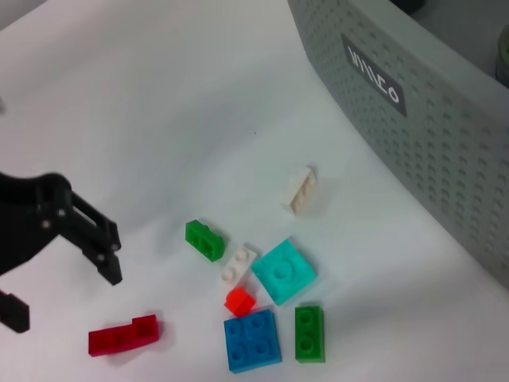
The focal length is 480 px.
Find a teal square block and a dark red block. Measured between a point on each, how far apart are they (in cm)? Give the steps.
Teal square block: pixel (285, 271), depth ≈ 31.2 cm
Dark red block: pixel (123, 335), depth ≈ 32.6 cm
Difference in the image plane ≈ 11.7 cm
Depth difference = 32.6 - 31.2 = 1.4 cm
Straight-line distance = √(difference in the image plane² + depth difference²) = √(11.7² + 1.4²) = 11.8 cm
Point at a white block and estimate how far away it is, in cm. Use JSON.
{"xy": [239, 263], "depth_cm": 32.5}
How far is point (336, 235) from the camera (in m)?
0.323
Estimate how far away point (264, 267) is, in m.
0.318
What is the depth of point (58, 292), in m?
0.377
